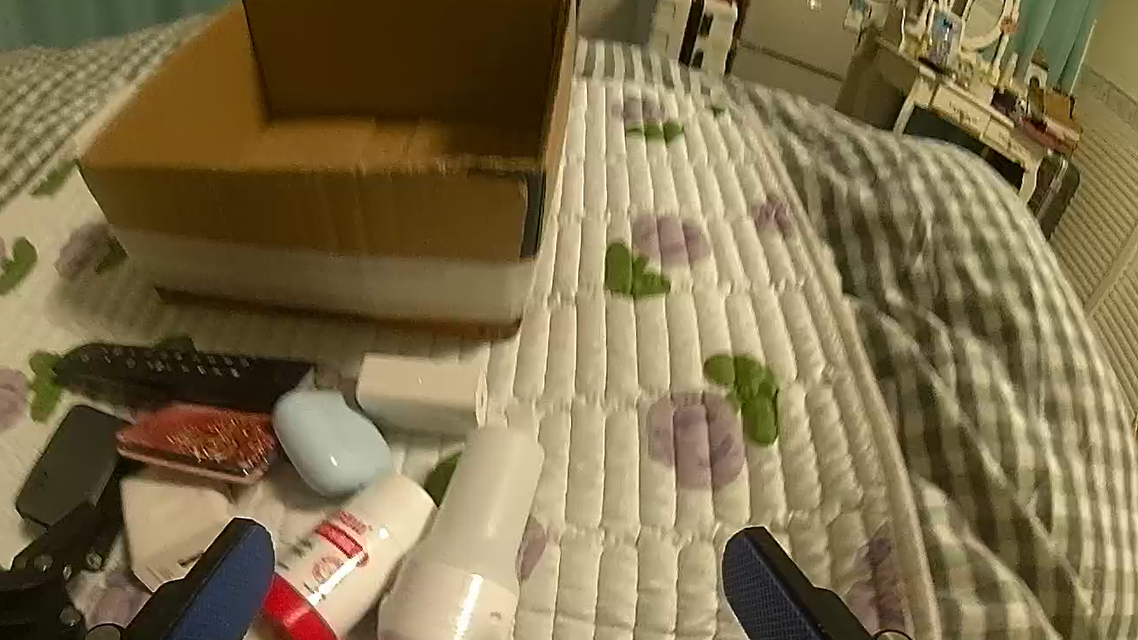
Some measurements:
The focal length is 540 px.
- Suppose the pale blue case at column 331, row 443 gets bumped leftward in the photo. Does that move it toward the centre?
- No.
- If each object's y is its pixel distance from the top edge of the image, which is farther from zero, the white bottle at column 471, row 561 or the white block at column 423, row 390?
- The white bottle.
